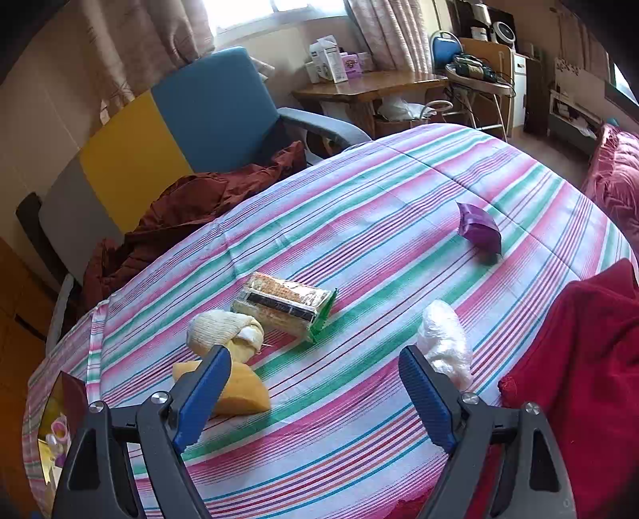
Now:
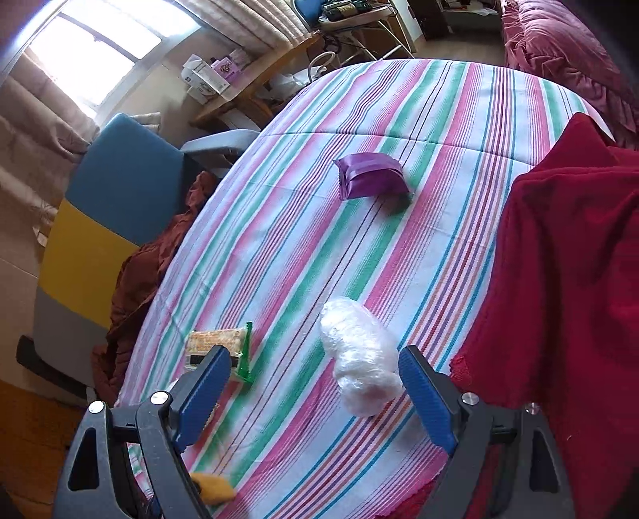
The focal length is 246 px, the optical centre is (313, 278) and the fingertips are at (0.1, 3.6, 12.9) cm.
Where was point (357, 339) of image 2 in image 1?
[457, 335]
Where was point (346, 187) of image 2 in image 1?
[463, 226]
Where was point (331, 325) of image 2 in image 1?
[438, 318]
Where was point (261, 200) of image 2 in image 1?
[371, 196]
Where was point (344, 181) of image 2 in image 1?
[462, 221]
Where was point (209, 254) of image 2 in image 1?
[299, 214]
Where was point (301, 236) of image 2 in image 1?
[405, 243]
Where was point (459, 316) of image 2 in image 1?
[509, 353]
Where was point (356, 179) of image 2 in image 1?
[472, 225]
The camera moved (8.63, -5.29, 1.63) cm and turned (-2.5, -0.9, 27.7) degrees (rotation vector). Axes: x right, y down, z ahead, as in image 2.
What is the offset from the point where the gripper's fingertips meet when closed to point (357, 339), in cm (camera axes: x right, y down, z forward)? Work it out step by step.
In image 1: (457, 335)
Lens distortion: too large to triangulate
Depth by eye ≈ 13.5 cm
Right of the camera = (x - centre x) · depth / focal length = (357 - 313) · 13.5 / 246 = 2.4 cm
Down from the camera = (y - centre y) · depth / focal length = (339 - 278) · 13.5 / 246 = 3.3 cm
Offset = (right, down, depth) - fingertips = (2.4, 3.3, 13.5) - (0.1, 3.6, 12.9) = (2.3, -0.3, 0.6) cm
Between the fingers? maybe
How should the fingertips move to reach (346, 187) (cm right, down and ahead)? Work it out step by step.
In image 1: (463, 226)
Lens distortion: too large to triangulate
Depth by eye ≈ 19.7 cm
Right of the camera ≈ 2.7 cm
Down from the camera ≈ -7.8 cm
Offset = (right, down, depth) - fingertips = (2.7, -7.8, 19.7) - (0.1, 3.6, 12.9) = (2.6, -11.4, 6.8) cm
Between the fingers? no
